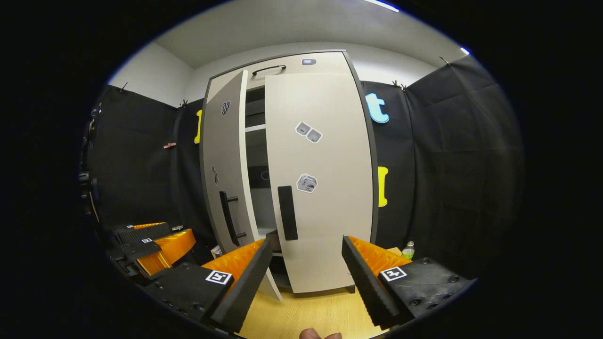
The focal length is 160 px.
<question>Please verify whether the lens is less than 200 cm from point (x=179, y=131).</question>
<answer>Yes</answer>
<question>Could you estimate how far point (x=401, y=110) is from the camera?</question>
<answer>Roughly 96.8 cm from the viewpoint.</answer>
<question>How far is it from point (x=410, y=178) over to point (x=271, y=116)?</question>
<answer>Approximately 114.1 cm.</answer>
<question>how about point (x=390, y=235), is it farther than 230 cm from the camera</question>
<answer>No</answer>
